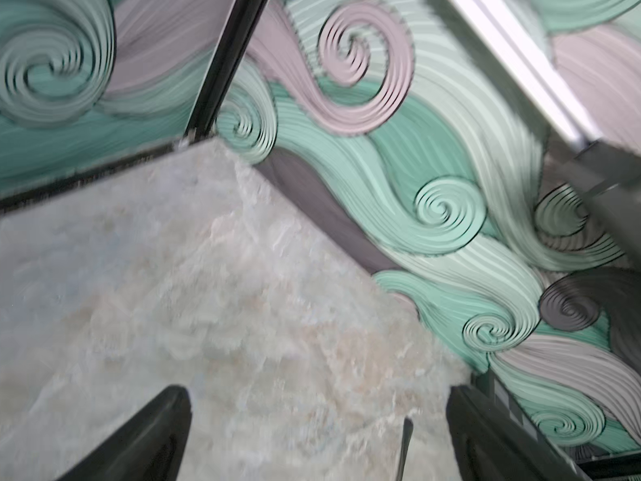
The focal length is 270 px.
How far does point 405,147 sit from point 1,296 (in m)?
0.514

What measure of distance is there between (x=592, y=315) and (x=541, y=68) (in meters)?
0.450

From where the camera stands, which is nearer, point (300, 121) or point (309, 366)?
point (309, 366)

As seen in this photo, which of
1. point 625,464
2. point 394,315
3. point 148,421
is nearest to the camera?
point 148,421

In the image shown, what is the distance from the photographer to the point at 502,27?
346 millimetres

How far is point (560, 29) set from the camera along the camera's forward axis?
0.352 m

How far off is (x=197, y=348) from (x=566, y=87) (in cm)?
54.8

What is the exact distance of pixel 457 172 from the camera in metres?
0.473

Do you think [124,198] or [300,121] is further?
[300,121]

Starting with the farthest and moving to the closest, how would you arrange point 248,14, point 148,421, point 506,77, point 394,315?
point 394,315
point 248,14
point 506,77
point 148,421

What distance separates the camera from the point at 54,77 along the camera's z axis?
26.5 centimetres

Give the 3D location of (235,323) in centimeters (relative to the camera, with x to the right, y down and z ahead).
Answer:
(-10.0, 9.1, 31.7)

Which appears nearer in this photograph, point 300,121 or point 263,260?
point 263,260

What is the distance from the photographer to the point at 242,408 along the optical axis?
26.8 centimetres

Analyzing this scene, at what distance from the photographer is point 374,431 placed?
0.350m

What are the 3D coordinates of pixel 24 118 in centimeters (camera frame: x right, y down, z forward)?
(-28.6, -11.1, 26.2)

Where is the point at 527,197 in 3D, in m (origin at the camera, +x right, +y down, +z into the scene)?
(0.351, -0.068, 0.463)

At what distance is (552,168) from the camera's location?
0.434 m

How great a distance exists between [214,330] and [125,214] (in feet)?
0.536

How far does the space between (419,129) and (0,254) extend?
20.64 inches

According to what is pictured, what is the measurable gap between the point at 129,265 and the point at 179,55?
289 millimetres

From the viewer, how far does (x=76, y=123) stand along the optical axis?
31.3cm

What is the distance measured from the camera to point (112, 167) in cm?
35.9
